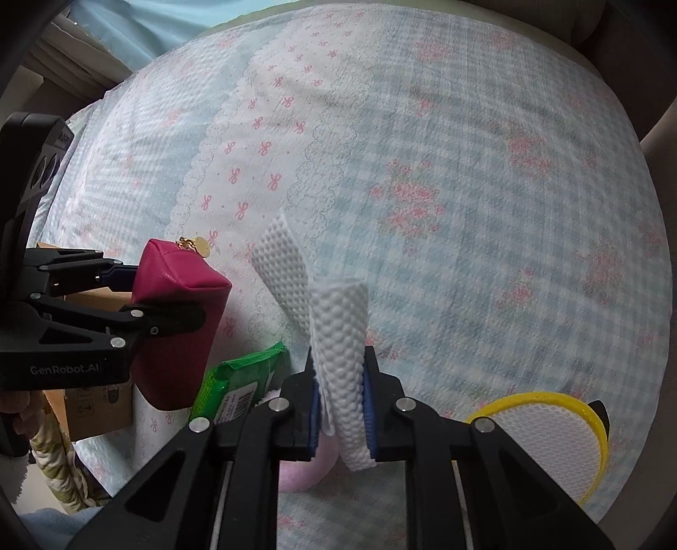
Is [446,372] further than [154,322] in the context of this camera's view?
Yes

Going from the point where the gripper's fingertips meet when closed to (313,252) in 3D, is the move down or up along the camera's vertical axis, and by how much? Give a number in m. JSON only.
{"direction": "up", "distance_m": 0.063}

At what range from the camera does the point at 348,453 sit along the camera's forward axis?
0.100 meters

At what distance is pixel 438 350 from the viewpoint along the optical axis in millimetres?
152

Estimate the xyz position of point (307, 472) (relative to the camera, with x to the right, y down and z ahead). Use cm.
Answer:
(-1.8, 10.2, 11.8)

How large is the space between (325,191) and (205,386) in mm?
153

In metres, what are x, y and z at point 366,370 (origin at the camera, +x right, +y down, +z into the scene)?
(0.010, 0.031, 0.097)

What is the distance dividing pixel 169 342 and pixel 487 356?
7.59 inches

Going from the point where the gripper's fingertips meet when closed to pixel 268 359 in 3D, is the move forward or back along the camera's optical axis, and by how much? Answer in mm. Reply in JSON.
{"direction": "forward", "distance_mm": 21}

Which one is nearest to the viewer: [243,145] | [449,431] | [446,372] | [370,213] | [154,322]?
[449,431]

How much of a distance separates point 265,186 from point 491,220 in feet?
0.579

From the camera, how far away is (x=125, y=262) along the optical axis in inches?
9.64

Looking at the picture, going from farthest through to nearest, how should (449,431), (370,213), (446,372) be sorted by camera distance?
(370,213) > (446,372) > (449,431)

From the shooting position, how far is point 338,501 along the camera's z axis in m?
0.151

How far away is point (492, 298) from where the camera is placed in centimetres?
14.7

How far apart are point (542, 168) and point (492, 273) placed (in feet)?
0.352

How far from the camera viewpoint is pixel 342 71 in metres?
0.197

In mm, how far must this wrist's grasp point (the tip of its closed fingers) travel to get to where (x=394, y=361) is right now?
45

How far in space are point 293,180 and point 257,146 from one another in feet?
0.209

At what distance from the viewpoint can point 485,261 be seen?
0.151m

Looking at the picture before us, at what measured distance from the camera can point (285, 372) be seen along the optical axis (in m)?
0.176

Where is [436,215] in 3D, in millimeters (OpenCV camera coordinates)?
(66, -50, 162)

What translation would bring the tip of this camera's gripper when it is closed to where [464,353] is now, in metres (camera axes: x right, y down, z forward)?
(0.078, 0.004, 0.018)

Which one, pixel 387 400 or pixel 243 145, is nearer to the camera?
pixel 387 400

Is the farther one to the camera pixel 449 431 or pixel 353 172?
pixel 353 172

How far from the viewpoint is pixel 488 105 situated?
15.9cm

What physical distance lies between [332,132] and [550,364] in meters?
0.246
